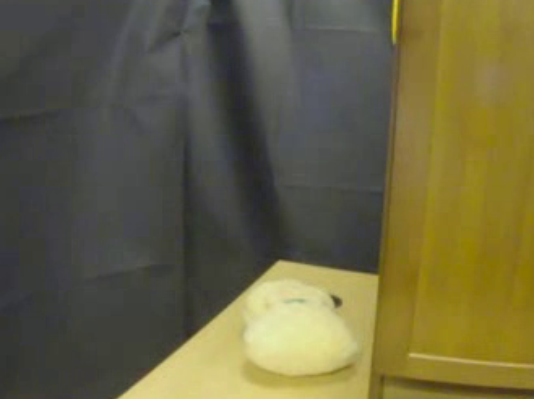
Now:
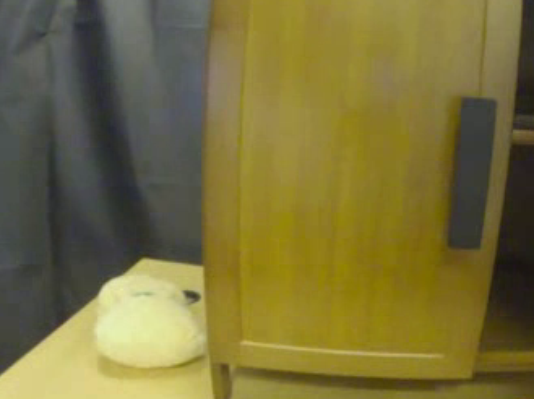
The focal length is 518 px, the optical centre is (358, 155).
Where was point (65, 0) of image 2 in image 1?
[198, 0]
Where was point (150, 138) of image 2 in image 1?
[281, 131]
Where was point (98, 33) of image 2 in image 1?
[230, 27]
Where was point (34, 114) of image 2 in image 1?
[166, 104]
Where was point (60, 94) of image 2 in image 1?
[192, 86]
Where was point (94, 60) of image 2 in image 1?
[227, 53]
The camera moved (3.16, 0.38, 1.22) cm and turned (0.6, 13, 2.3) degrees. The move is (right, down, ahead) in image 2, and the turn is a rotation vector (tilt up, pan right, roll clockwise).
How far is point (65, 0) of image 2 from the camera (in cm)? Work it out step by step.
Match in image 1: (198, 0)
Lens distortion: too large to triangulate
Depth ≈ 113.5 cm
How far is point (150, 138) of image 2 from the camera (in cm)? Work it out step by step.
Match in image 1: (281, 131)
Lens distortion: too large to triangulate
Depth ≈ 121.7 cm
